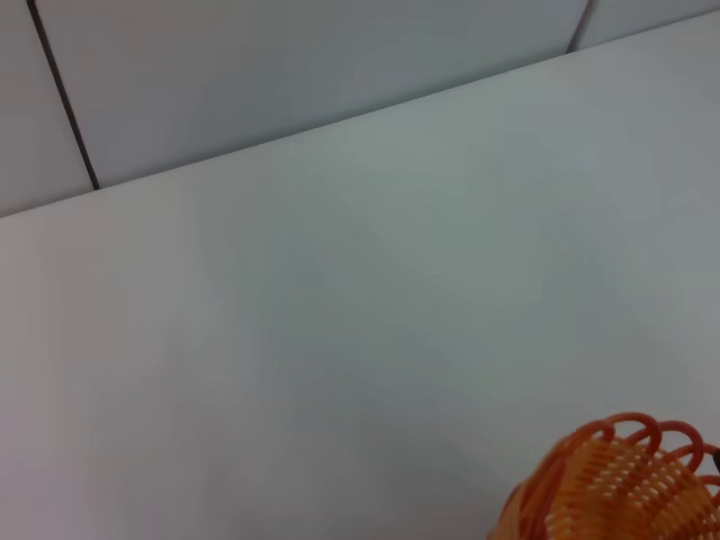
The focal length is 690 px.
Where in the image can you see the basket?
(620,483)

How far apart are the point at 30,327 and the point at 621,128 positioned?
1.357ft

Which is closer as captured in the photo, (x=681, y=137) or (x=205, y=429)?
(x=205, y=429)

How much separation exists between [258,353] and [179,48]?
0.603 ft

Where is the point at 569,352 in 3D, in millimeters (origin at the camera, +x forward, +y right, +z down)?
(401, 122, 44)

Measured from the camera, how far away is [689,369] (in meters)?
0.405

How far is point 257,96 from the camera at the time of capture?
460 millimetres

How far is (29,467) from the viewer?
370 millimetres

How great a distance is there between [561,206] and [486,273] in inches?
3.16

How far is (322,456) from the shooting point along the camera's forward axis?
36.9 centimetres

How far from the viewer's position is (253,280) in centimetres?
41.5

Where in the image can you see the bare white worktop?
[336, 336]

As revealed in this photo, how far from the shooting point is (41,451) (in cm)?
37.3

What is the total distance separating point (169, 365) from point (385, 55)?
0.833ft

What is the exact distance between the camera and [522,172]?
472 mm

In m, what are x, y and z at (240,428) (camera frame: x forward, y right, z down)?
(0.375, -0.065, 0.082)

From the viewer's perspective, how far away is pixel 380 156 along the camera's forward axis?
471 mm

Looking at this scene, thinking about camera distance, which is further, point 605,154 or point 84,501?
point 605,154
